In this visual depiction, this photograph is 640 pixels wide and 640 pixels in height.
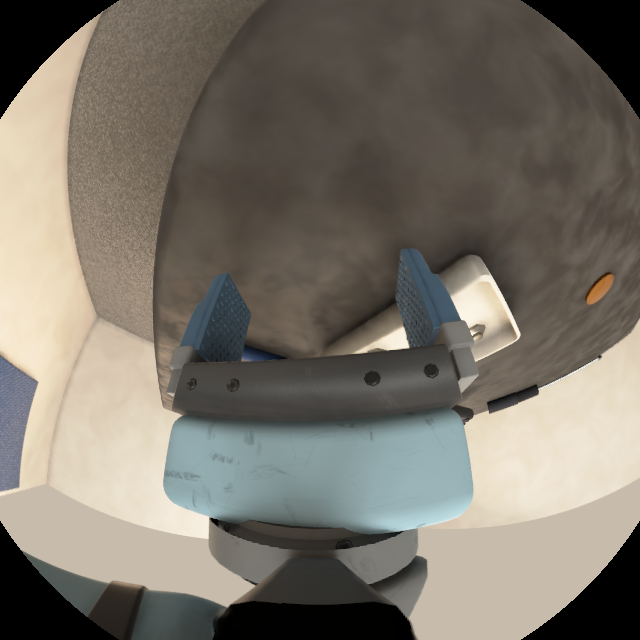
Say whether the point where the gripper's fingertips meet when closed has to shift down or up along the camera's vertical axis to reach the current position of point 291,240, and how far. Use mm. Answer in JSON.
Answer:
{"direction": "up", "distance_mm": 25}

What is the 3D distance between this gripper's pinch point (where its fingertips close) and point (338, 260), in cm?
2.2

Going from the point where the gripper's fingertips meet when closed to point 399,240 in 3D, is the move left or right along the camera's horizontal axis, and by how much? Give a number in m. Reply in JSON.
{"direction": "right", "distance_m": 0.048}

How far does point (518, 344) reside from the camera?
21.0 cm

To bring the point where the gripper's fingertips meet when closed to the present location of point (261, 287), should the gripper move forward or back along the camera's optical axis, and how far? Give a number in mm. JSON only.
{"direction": "forward", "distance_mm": 28}

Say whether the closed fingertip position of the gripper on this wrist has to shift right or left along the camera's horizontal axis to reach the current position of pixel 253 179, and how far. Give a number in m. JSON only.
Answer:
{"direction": "left", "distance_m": 0.030}

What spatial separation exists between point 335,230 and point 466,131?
8.9 cm

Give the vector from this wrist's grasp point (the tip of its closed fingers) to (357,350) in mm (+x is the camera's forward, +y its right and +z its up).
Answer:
(47, 32, -45)

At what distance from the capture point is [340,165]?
3.47 inches

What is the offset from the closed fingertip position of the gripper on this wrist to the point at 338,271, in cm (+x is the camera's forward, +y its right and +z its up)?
(1.3, 1.4, 1.0)

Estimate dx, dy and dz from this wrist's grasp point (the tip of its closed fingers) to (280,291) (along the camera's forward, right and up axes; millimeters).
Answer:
(31, -26, 0)

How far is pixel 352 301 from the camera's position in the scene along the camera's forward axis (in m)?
0.166

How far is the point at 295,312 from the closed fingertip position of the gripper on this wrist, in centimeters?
5.5

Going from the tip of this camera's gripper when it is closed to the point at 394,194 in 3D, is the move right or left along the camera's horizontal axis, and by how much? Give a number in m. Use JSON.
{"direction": "right", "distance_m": 0.040}

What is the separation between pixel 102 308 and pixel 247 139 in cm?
254.2

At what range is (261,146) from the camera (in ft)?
0.263

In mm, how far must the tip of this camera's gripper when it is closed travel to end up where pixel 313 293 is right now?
31

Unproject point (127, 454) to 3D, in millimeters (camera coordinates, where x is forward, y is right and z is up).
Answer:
(1296, -1776, -1241)

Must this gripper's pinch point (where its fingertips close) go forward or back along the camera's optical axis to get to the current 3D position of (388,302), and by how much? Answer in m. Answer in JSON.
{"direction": "forward", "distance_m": 0.035}

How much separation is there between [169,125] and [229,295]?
0.999 m
